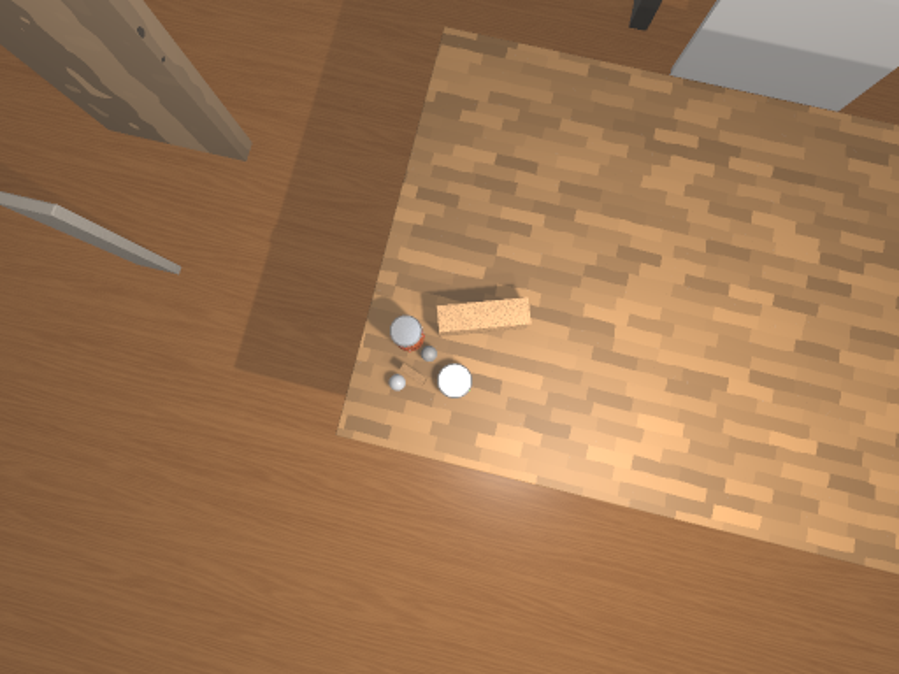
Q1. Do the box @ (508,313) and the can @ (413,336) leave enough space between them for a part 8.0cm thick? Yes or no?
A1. No.

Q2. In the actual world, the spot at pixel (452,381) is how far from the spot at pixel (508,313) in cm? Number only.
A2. 21.0

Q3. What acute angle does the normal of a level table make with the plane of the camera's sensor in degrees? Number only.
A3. 82

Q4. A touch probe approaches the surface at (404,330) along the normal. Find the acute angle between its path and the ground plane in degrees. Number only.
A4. 90

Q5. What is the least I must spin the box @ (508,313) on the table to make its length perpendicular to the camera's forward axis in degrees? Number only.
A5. 5

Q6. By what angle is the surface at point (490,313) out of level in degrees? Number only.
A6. 0

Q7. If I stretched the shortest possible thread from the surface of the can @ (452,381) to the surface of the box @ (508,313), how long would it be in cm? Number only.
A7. 7.1

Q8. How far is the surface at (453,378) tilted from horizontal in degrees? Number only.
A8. 0

